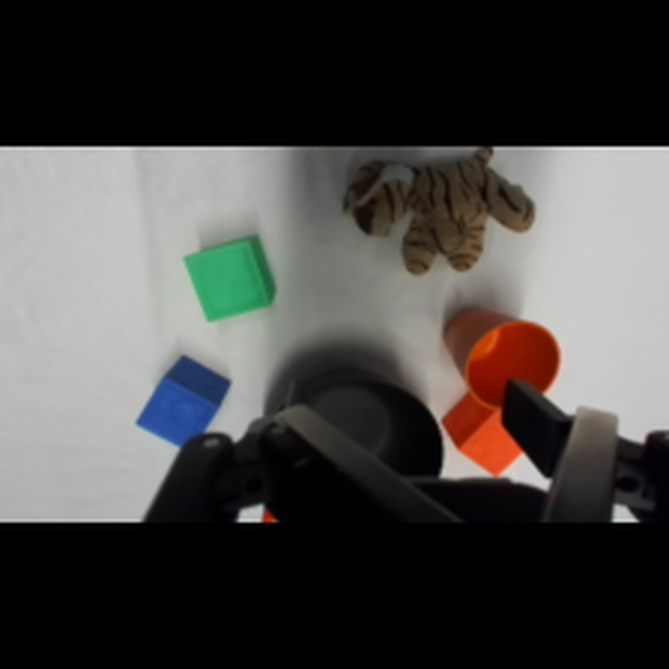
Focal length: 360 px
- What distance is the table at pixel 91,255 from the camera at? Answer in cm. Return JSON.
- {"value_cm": 32.9}
